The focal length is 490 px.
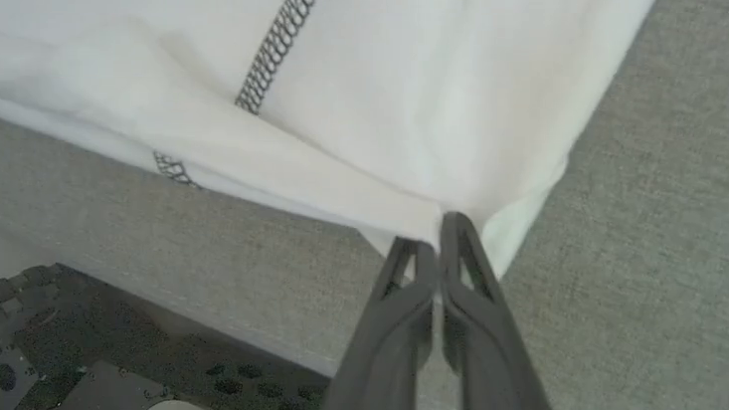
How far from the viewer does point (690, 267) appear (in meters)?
0.11

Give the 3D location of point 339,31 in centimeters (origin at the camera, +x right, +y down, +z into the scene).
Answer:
(-0.7, -4.9, 13.7)

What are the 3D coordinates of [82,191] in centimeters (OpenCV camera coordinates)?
(-9.2, -0.5, 17.1)

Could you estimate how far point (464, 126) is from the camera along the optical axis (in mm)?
129

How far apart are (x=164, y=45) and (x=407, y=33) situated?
79mm

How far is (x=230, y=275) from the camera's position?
156mm

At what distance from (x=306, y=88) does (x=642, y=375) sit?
0.12 metres

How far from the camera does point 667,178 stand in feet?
0.35

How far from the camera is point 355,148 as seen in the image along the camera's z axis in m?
0.14

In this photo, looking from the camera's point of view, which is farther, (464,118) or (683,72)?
(464,118)

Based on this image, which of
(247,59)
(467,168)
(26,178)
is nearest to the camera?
(467,168)

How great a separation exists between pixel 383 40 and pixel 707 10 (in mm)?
79

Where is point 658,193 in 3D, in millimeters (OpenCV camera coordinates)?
(68, -2, 107)

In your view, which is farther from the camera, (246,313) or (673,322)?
(246,313)

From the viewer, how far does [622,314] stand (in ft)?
0.38

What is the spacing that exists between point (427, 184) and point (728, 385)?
0.09 m

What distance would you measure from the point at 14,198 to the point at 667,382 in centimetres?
20.9

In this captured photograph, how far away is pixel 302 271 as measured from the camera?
14.7 centimetres

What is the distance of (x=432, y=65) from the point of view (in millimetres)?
131

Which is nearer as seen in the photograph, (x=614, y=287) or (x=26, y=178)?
(x=614, y=287)

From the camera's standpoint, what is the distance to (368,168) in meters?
0.14

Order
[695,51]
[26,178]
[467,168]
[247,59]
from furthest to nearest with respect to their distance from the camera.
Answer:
[26,178], [247,59], [467,168], [695,51]

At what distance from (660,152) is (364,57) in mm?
80
